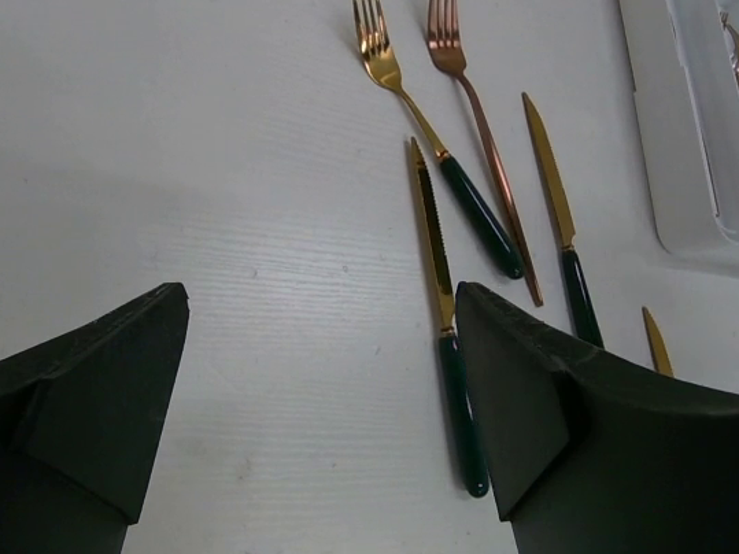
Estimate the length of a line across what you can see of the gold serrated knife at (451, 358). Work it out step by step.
Real span ≈ 19.0 cm
Edge pixels: (411, 147), (478, 496)
Span in the image = √((478 - 411)² + (496 - 147)²) = 355 px
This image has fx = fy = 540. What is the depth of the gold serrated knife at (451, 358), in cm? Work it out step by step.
Distance from the camera = focal length · real span / span in the image = 540 · 19.0 / 355 = 28.9 cm
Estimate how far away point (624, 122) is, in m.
0.412
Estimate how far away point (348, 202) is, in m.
0.290
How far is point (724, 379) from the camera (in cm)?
38.1
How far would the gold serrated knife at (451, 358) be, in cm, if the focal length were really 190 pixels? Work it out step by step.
Distance from the camera = focal length · real span / span in the image = 190 · 19.0 / 355 = 10.2 cm
